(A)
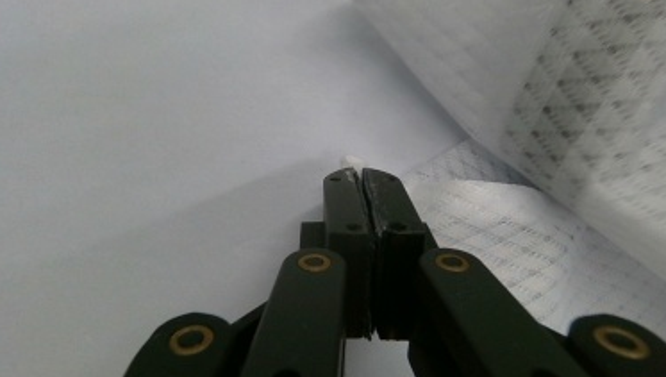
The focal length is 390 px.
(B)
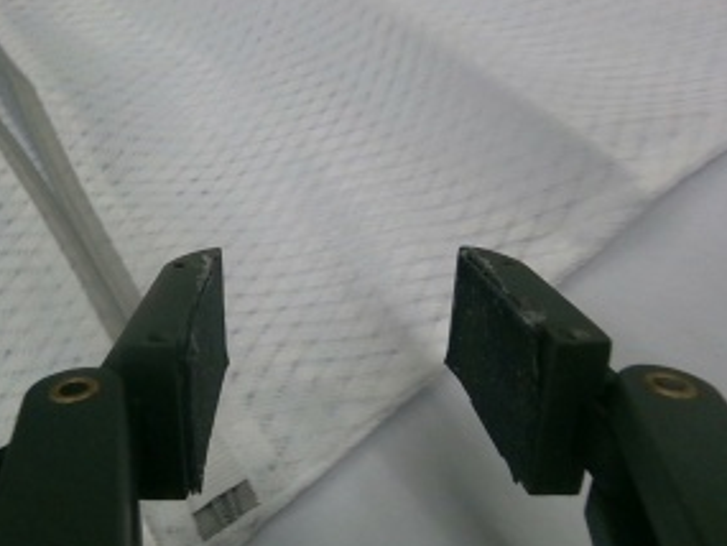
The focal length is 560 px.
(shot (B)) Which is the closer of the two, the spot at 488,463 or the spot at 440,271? It looks like the spot at 488,463 is nearer.
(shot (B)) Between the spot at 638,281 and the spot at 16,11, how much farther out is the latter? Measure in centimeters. Just about 8.8 centimetres.
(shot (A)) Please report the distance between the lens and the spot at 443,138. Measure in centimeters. Around 13.7 centimetres.
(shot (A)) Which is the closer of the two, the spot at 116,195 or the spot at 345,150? The spot at 116,195 is closer to the camera.
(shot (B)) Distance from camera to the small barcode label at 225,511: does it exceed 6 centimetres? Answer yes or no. yes
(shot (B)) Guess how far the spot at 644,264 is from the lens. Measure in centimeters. About 14.4 centimetres.
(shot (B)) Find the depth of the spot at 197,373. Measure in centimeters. Maybe 7.7 centimetres.
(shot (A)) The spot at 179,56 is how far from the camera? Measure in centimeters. It's about 12.4 centimetres away.
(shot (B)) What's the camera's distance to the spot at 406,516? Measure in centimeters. About 11.9 centimetres from the camera.
